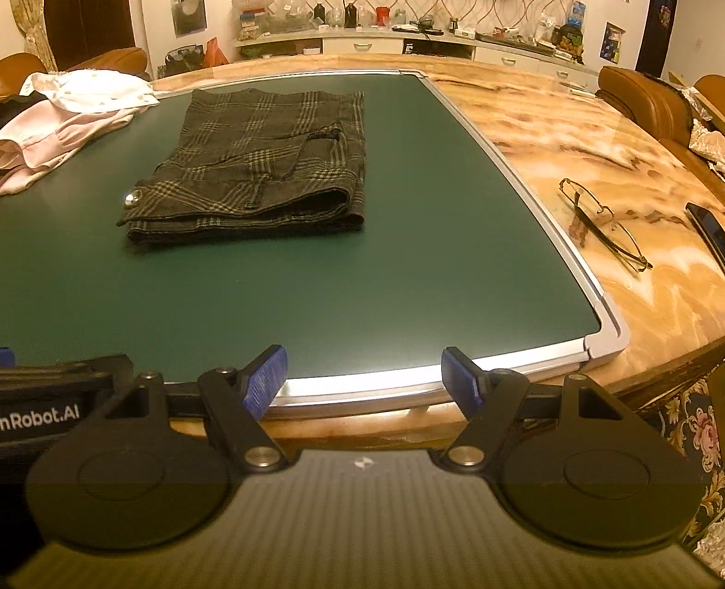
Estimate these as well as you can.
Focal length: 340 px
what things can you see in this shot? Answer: there's a folded dark plaid cloth, a green board with a silver frame, a pair of glasses, a phone, some pale fabric, brown seats and a cluttered counter at the back.
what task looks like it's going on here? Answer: it looks like someone is folding or handling clothes on a board.
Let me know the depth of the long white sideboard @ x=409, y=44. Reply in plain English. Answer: The long white sideboard @ x=409, y=44 sits about 1.60 m away.
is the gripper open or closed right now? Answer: the gripper is open, with a clear gap between its two fingers.
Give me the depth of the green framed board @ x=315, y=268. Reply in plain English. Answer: It's roughly 0.22 m from the lens.
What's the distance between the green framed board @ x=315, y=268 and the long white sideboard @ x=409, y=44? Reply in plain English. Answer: They're about 2.00 m apart.
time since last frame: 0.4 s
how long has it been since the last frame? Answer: 0.4 seconds
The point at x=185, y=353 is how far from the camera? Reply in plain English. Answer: Depth: 0.18 m.
